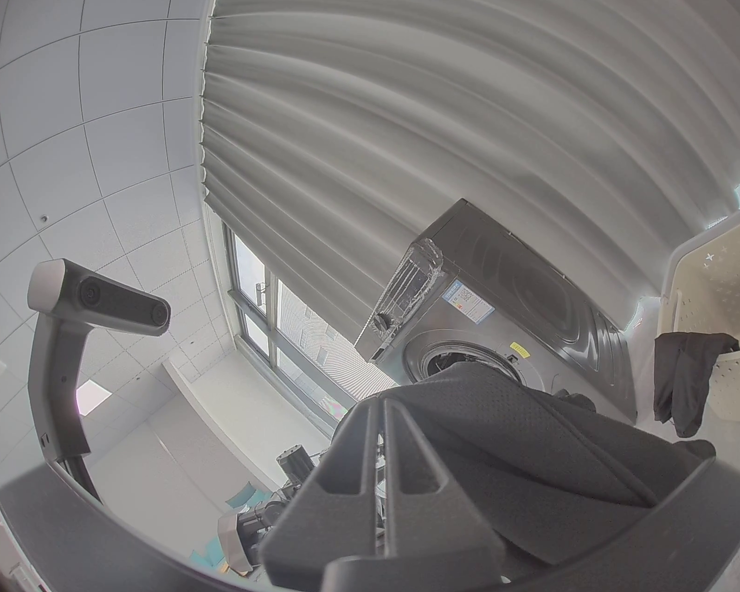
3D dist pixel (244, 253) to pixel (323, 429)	304.3 cm
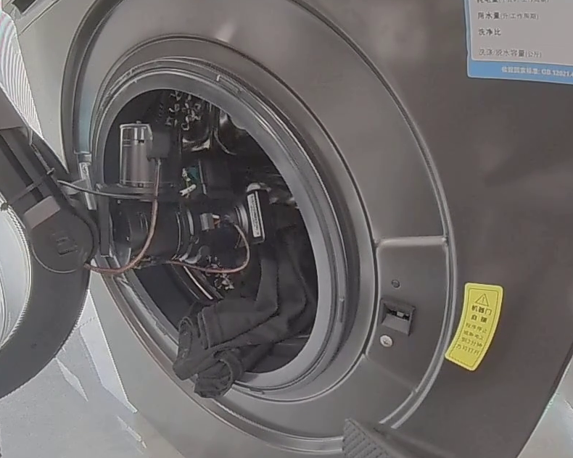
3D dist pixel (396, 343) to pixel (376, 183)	10.1 cm
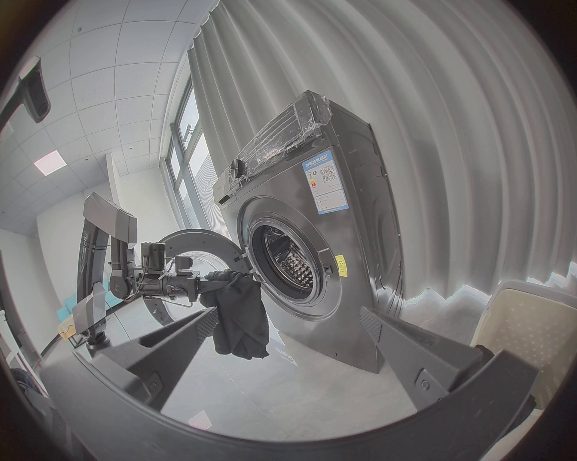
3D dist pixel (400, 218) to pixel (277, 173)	51.0 cm
